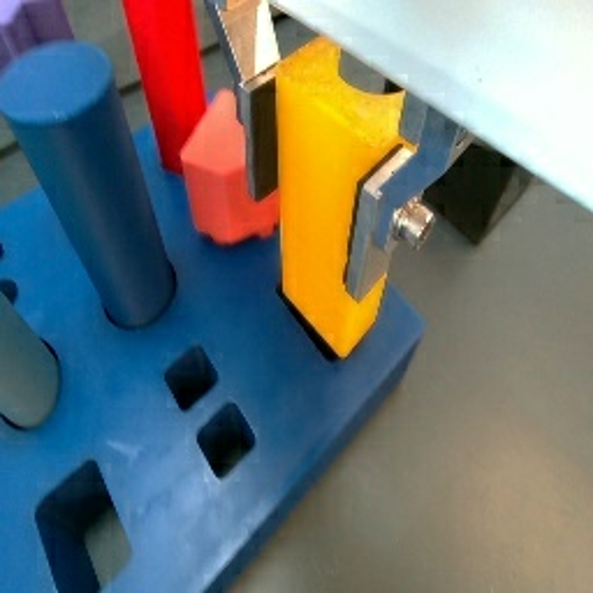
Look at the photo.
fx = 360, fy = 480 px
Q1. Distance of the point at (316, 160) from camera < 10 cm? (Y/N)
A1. N

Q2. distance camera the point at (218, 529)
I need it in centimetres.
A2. 16 cm

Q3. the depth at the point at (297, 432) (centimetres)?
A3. 18 cm

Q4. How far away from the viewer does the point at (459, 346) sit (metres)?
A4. 0.26 m

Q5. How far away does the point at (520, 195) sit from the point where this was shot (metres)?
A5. 0.32 m

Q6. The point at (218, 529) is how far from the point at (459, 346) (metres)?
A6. 0.19 m

